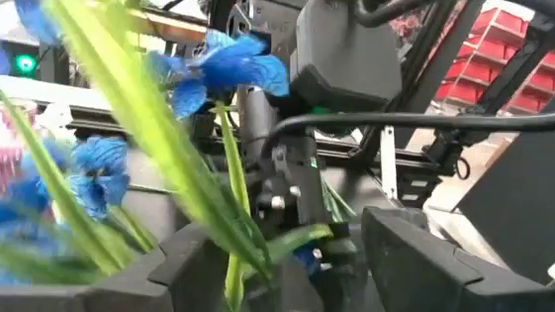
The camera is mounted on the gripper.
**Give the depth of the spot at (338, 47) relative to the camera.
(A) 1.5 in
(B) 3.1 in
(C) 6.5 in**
(C) 6.5 in

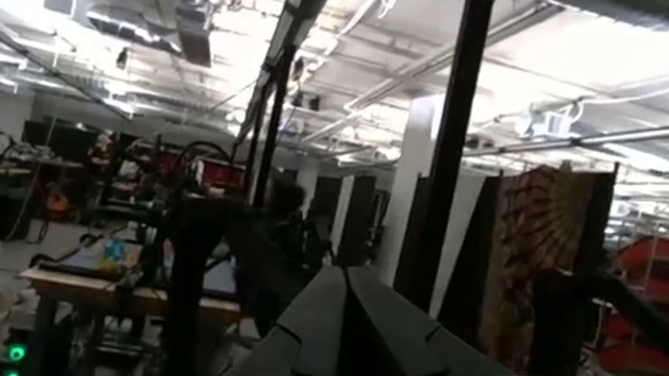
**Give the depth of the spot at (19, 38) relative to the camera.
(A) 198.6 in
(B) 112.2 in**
(A) 198.6 in

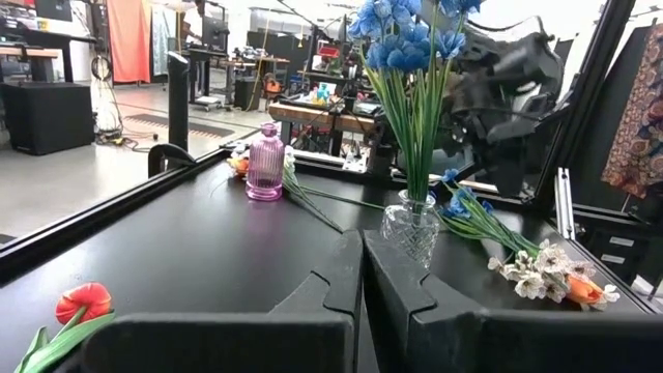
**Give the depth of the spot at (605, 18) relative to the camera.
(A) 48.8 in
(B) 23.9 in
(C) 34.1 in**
(B) 23.9 in

